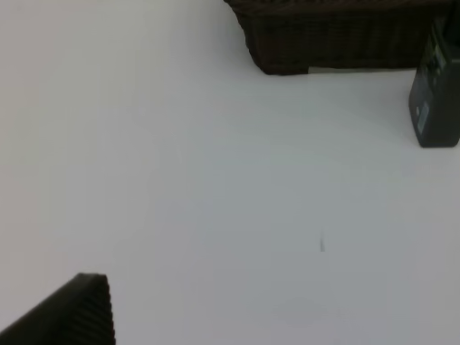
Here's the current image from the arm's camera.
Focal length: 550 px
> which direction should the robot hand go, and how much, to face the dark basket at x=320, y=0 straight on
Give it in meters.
right: 0.036, then up: 0.014
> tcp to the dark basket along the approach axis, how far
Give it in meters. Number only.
0.366
